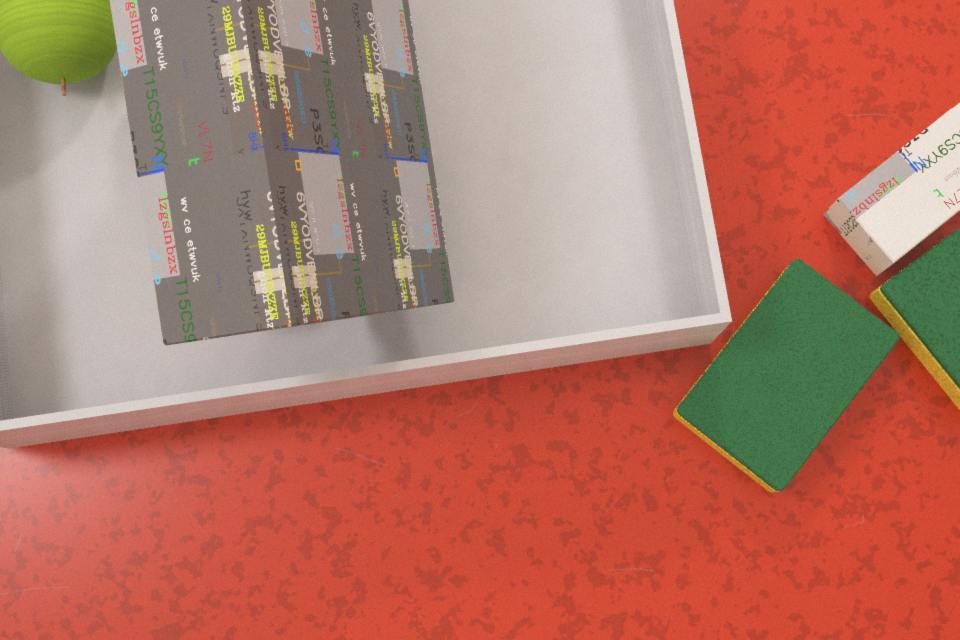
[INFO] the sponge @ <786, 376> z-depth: 685 mm
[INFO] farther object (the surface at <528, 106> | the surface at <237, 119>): The surface at <528, 106>
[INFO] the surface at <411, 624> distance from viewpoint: 694 mm
